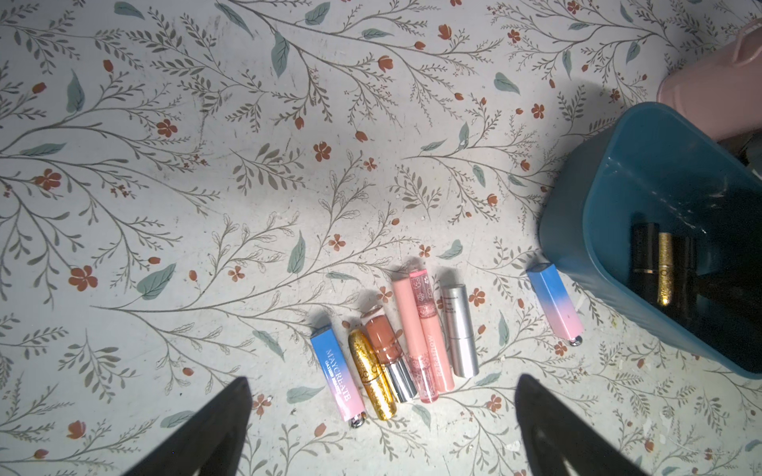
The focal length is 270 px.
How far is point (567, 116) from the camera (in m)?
0.298
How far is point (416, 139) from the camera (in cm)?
26.3
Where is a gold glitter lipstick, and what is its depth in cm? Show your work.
Position in the image: (366, 361)
Edges: (352, 331), (390, 417)
Size in pixels = √((390 - 352)² + (417 - 331)²) = 94 px
Actual size ≈ 7.5 cm
Distance = focal length · actual size / size in pixels = 270 · 7.5 / 94 = 21.5 cm
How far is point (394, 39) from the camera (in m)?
0.266
